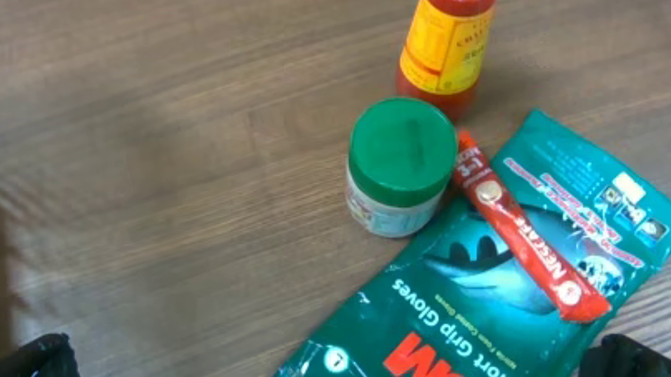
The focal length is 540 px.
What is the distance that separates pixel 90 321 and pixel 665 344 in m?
0.384

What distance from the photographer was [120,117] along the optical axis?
433mm

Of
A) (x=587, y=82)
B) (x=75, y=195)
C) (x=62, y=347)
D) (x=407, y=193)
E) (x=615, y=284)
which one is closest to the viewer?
(x=62, y=347)

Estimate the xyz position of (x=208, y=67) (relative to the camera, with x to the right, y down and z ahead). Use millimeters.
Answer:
(-108, -103, 454)

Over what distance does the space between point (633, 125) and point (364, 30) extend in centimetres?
23.6

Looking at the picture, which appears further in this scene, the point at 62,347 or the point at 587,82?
the point at 587,82

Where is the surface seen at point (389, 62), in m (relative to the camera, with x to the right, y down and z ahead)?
(0.046, -0.108, 0.456)

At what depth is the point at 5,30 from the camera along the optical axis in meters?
0.473

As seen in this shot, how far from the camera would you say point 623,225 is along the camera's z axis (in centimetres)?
37.8

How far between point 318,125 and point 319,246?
0.332ft

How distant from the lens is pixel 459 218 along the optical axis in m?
0.383

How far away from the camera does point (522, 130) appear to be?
412 mm

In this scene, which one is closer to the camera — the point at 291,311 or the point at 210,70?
the point at 291,311

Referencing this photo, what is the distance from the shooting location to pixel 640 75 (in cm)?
44.9

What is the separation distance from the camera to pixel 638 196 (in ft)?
1.267

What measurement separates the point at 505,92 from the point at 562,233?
0.131m

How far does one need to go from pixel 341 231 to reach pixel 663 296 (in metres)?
0.227

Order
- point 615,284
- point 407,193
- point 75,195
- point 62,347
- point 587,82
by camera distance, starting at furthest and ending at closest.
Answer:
point 587,82 > point 75,195 > point 615,284 > point 407,193 > point 62,347

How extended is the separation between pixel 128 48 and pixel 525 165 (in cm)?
34.3

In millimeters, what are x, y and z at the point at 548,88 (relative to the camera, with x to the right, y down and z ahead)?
(177, -83, 444)

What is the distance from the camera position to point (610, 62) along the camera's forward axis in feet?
1.494

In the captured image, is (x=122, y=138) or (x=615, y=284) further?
(x=122, y=138)

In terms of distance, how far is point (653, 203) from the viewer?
384 millimetres
